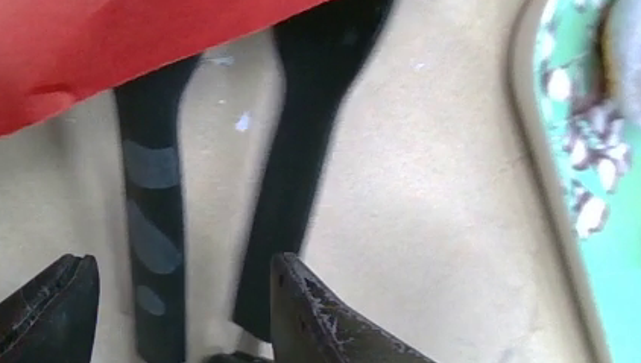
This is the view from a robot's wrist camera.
What's the distance to the surface at (268, 160) from the camera position? Say it as you would aloud.
Answer:
two hundred twenty-four millimetres
Is the surface at (432, 284) less than 700 millimetres out from the lens?
Answer:
yep
Which object has the greater depth, the surface at (514, 59) or the surface at (571, 295)?
Answer:
the surface at (571, 295)
Which one is more distant from the lens: the surface at (476, 255) or the surface at (230, 138)?
Answer:
the surface at (476, 255)
How far back from the lens is the surface at (439, 278)? Say it as you would aloud.
Answer:
two hundred ninety millimetres
Based on this photo, what's the distance between the surface at (268, 160) and the surface at (476, 255)? Say it as you would aloud.
Answer:
one hundred twenty-one millimetres
